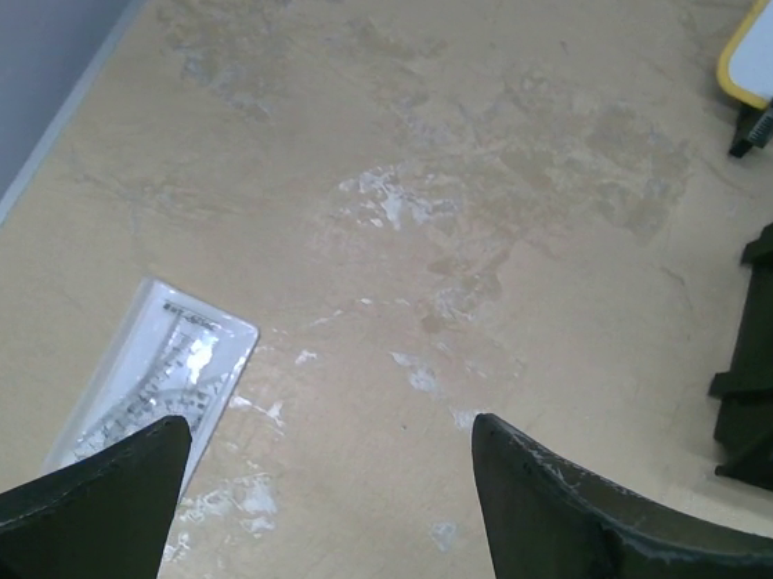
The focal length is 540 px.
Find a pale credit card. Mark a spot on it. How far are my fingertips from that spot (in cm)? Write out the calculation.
Where the fingertips would meet: pixel (328, 427), depth ≈ 14.8 cm
Pale credit card: pixel (158, 380), depth ≈ 32.6 cm
Ahead = object depth − fingertip depth = 32.6 − 14.8 = 17.8 cm
Right of the fingertips ≈ -11.3 cm
Down from the fingertips ≈ 0.2 cm
Distance = √(ahead² + right² + down²) = √(17.8² + (-11.3)² + 0.2²) = 21.1 cm
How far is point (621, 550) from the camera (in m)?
0.067
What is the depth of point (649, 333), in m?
0.338
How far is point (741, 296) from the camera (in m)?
0.342
